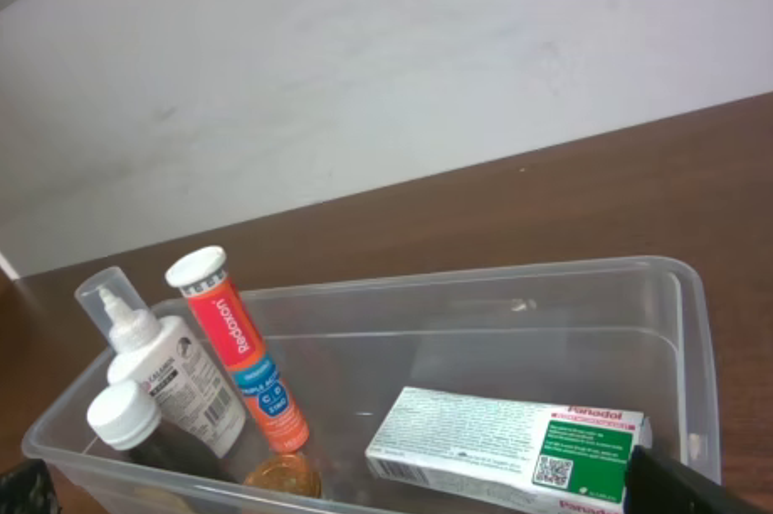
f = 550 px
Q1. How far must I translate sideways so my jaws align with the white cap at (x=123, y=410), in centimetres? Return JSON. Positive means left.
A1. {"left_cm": 9}

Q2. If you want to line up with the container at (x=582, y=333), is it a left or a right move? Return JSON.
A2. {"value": "right"}

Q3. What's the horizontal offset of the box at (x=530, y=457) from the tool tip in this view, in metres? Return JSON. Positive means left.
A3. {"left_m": -0.09}

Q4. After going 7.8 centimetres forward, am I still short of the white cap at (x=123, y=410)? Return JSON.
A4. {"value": true}

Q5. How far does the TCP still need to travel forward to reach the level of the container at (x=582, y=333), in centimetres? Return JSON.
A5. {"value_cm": 15}

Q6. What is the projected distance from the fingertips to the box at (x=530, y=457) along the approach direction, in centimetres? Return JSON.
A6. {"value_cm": 12}

